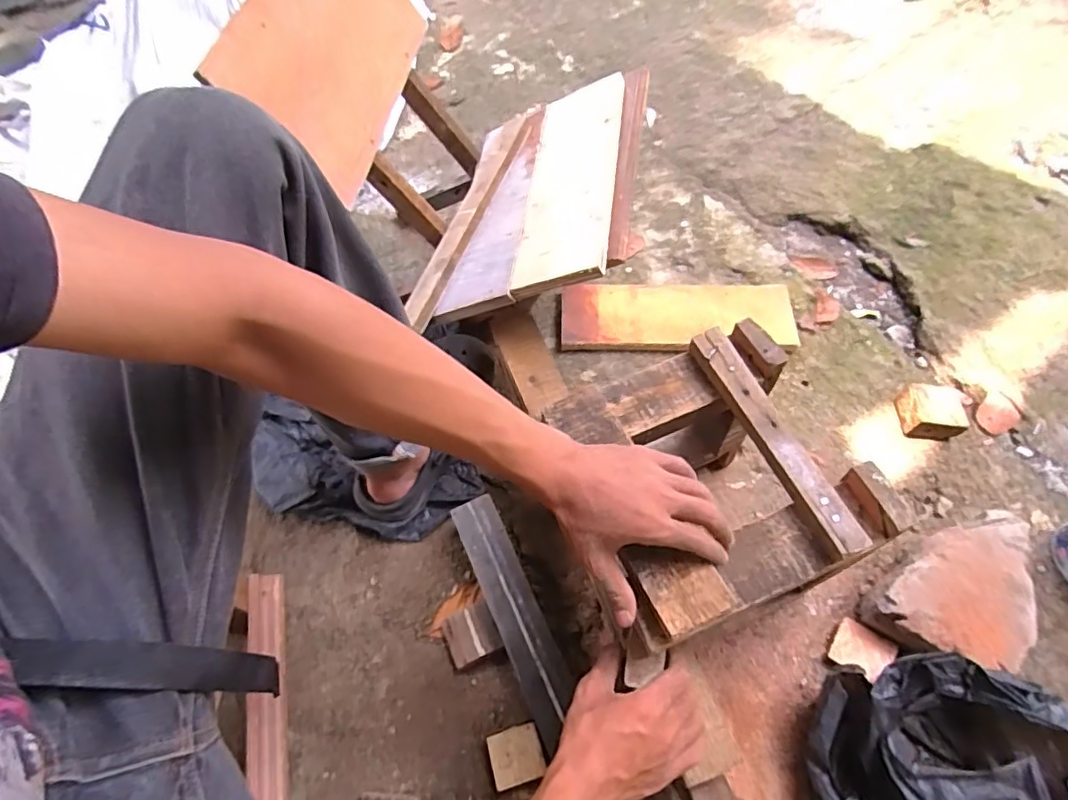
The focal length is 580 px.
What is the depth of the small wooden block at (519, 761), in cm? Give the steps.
Edge pixels: (507, 728), (522, 785)
Actual size ≈ 6.4 cm
Size in pixels = √((522 - 507)² + (785 - 728)²) = 59 px
Distance = focal length × actual size / size in pixels = 580 × 6.4 / 59 = 62.9 cm
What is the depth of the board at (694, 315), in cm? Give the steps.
Edge pixels: (560, 316), (794, 318)
Actual size ≈ 36.1 cm
Size in pixels = √((794 - 560)² + (318 - 316)²) = 234 px
Distance = focal length × actual size / size in pixels = 580 × 36.1 / 234 = 89.5 cm
